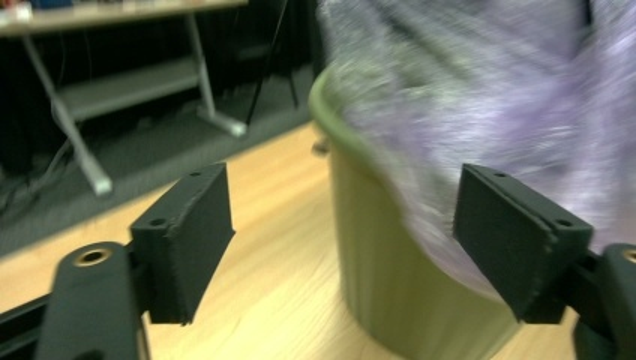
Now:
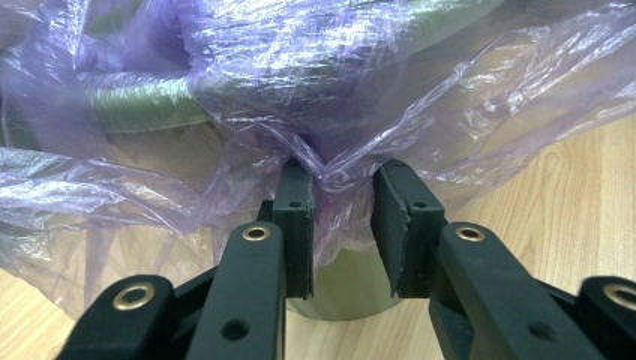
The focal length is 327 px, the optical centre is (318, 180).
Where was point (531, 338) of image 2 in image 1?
on the gripper
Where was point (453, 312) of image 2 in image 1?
on the gripper
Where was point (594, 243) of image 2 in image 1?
out of view
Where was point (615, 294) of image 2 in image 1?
on the gripper
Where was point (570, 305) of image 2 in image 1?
on the gripper
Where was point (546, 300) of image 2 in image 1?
on the gripper
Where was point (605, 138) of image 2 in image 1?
out of view
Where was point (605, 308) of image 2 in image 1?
on the gripper
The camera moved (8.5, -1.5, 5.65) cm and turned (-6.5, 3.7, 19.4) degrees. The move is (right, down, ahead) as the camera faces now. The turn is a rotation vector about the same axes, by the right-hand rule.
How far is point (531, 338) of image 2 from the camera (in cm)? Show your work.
In image 1: it moves with the camera, so can't triangulate
Depth ≈ 4.7 cm
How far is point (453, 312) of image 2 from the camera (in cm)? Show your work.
In image 1: it moves with the camera, so can't triangulate
Depth ≈ 7.4 cm
